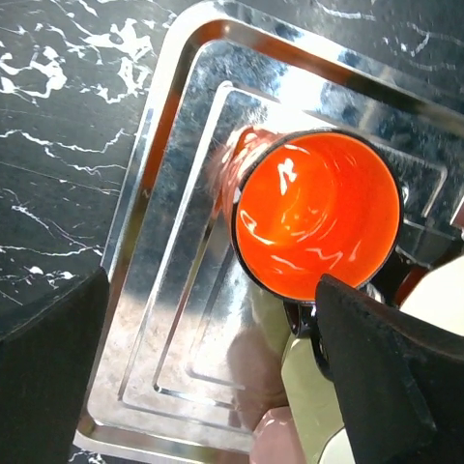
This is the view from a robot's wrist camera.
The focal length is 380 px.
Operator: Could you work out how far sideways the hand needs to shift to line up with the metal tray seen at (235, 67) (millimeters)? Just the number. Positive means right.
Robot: +14
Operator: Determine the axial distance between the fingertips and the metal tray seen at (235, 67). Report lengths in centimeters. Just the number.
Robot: 15.6
